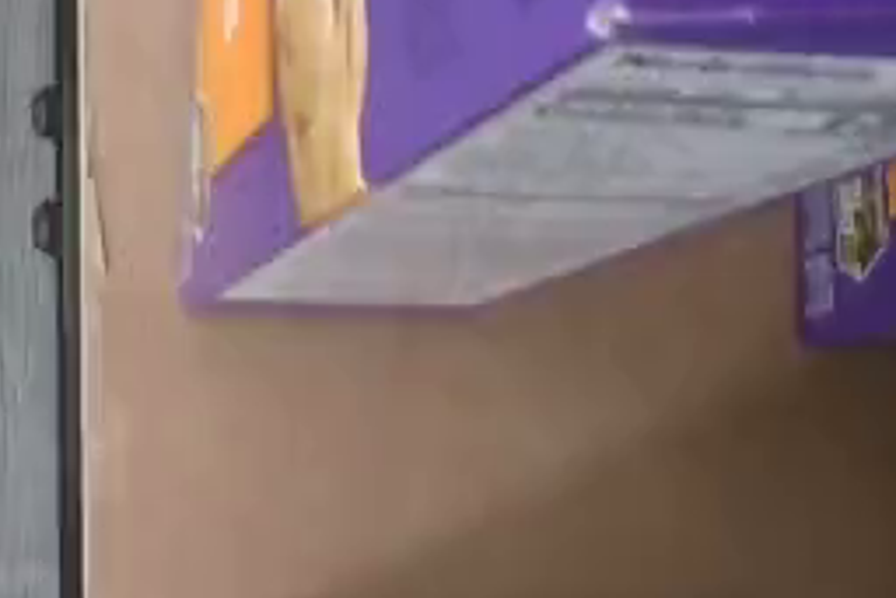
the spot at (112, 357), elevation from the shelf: 0.0 centimetres
